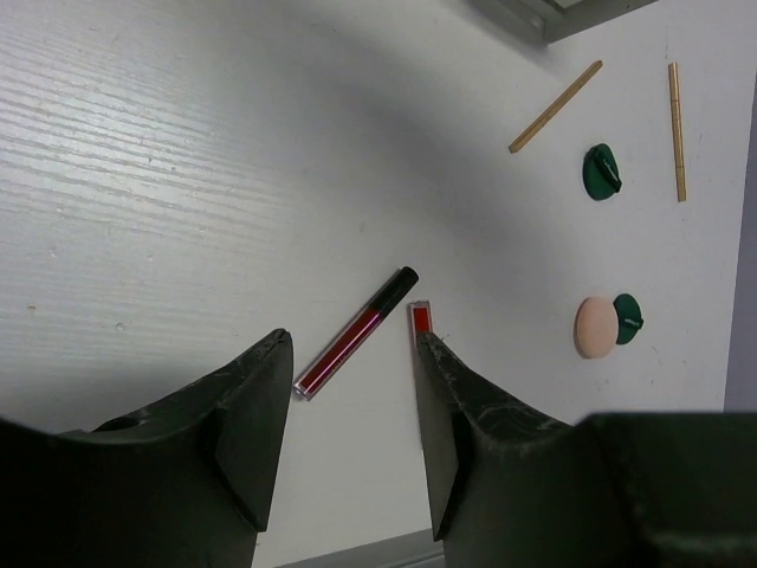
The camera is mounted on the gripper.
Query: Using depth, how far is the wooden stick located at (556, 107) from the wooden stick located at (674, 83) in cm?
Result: 23.3cm
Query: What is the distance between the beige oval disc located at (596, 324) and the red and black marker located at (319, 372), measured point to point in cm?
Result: 29.3cm
